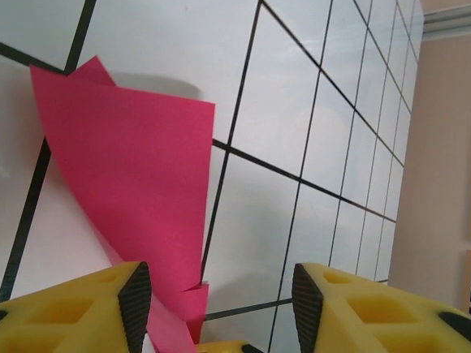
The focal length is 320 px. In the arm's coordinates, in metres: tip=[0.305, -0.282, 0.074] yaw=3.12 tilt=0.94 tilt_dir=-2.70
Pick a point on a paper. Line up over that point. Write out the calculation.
Paper: at (131, 149)
Spot straight below the gripper: (104, 233)
Gap right in the picture ≈ 0.010 m
Gap up in the picture ≈ 0.035 m
Picture right, in the arm's axes = (cos(yaw), sin(yaw)) = (cos(3.12), sin(3.12)) = (-1.000, 0.022)
Picture up, in the arm's axes = (-sin(yaw), cos(yaw)) = (-0.022, -1.000)
Move = gap right × picture right + gap up × picture up = 0.010 × (-1.000, 0.022) + 0.035 × (-0.022, -1.000) = (-0.011, -0.035) m
Target = tip + move = (0.305, -0.282) + (-0.011, -0.035) = (0.294, -0.317) m
Length of the move = √((-0.011)² + (-0.035)²) = 0.037 m
Already lined up (within 0.02 m)? 0.037 ≥ 0.02, so no
